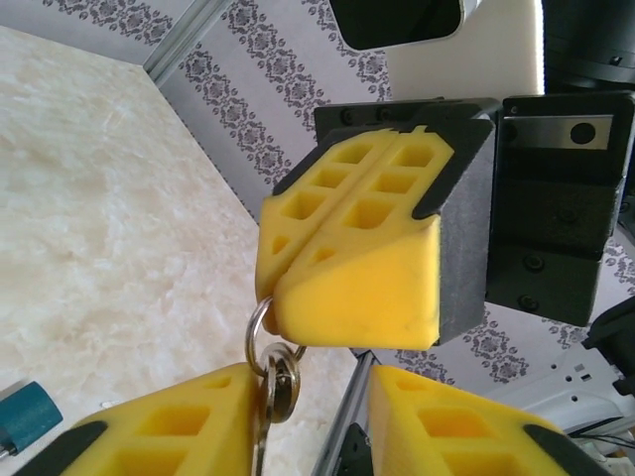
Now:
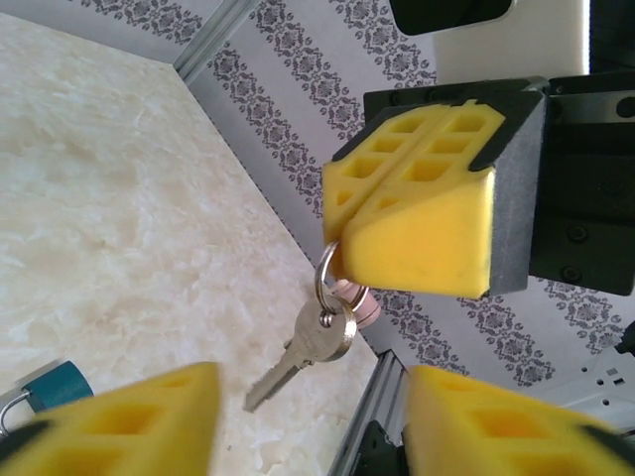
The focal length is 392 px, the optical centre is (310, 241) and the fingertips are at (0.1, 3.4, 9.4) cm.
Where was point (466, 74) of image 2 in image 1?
[422, 90]
